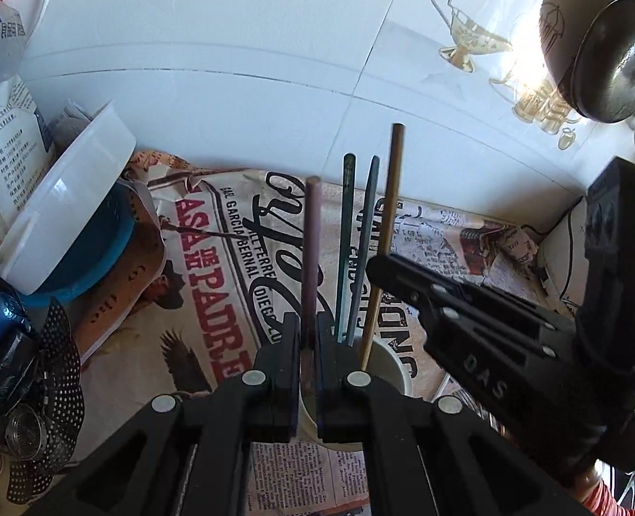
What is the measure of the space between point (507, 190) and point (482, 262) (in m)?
0.135

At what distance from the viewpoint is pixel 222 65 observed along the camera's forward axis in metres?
0.226

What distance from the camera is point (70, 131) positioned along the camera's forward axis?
15.4 centimetres

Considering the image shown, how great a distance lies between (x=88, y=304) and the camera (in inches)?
8.30

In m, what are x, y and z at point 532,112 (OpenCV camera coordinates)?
(0.305, -0.199, 0.289)

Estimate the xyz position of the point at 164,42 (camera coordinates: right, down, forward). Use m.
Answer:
(-0.142, -0.200, 0.189)

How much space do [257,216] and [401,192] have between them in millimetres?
205

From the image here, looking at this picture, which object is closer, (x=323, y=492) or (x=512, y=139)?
(x=323, y=492)

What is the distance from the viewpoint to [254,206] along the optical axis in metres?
0.361

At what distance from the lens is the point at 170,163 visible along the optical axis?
288mm

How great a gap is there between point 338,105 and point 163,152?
0.676ft

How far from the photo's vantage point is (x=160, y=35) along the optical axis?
18.2 cm

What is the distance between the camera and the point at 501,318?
0.433 ft

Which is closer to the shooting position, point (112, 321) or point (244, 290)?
point (112, 321)

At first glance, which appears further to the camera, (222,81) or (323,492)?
(222,81)

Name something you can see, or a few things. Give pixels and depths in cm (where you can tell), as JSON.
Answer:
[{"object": "newspaper-print cloth", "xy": [213, 284], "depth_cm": 29.2}, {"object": "purplish chopstick", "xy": [308, 255]}, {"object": "white bowl", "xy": [70, 207], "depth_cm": 13.5}, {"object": "dark wok", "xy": [617, 59]}, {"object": "white cup", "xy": [391, 363], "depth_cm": 20.4}, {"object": "black perforated basket", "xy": [46, 394]}]

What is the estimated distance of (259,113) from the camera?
0.909 feet

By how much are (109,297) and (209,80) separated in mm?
230
